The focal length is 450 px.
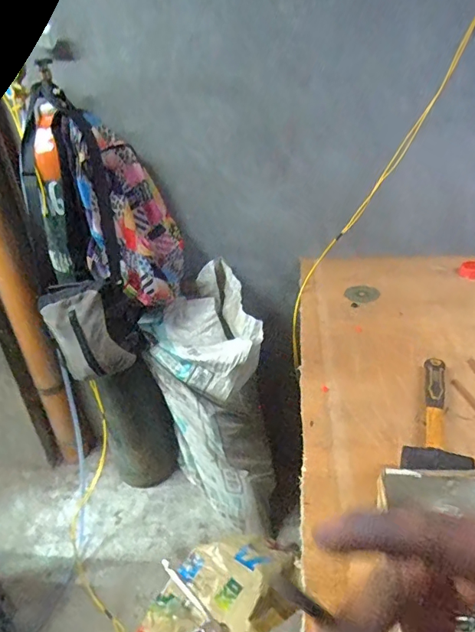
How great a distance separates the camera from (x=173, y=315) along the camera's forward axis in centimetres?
129.3

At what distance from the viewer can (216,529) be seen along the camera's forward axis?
1.533 meters

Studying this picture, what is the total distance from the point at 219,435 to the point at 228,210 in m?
0.666

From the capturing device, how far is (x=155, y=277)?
1.205m

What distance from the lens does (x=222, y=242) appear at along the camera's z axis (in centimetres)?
141.8

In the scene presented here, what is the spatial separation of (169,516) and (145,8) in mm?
1509

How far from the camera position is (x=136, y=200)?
3.893ft

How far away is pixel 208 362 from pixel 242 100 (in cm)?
66.0

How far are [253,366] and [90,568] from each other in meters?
0.858

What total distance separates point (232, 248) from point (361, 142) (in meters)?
0.480

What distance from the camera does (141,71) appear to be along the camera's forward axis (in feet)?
3.700

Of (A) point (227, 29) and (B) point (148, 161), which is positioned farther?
(B) point (148, 161)

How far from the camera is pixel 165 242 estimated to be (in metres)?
1.265

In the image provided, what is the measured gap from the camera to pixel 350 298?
1.184 meters

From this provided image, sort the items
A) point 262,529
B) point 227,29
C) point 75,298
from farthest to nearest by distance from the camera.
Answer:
point 262,529 → point 75,298 → point 227,29

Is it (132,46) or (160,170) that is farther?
(160,170)

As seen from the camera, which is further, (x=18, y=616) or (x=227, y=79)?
(x=18, y=616)

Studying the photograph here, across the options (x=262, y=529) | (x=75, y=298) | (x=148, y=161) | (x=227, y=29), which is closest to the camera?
(x=227, y=29)

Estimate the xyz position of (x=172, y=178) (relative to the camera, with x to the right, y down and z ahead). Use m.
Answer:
(-0.186, -0.395, 1.302)

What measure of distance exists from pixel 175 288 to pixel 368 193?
65.6 cm

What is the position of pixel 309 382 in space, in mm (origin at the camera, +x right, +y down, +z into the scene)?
(139, 130, 880)

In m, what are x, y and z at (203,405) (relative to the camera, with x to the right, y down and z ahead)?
(-0.098, 0.258, 1.309)

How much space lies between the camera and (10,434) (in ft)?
5.510
